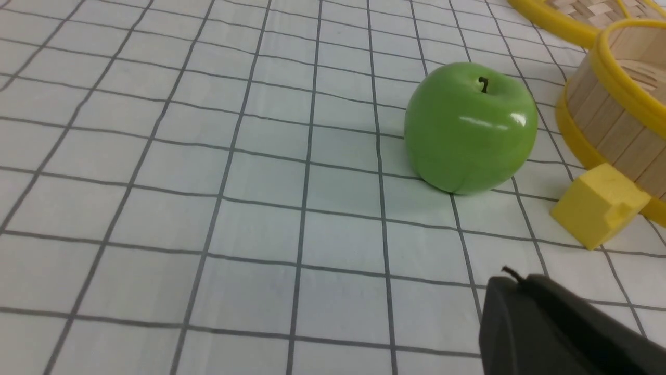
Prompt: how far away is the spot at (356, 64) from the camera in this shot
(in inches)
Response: 15.6 inches or so.

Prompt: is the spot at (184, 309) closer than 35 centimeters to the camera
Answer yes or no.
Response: Yes.

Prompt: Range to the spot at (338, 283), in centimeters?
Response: 23.9 centimeters.

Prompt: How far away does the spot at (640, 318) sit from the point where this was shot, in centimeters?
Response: The spot at (640, 318) sits about 26.4 centimeters away.

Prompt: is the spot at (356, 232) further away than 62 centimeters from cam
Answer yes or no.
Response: No.

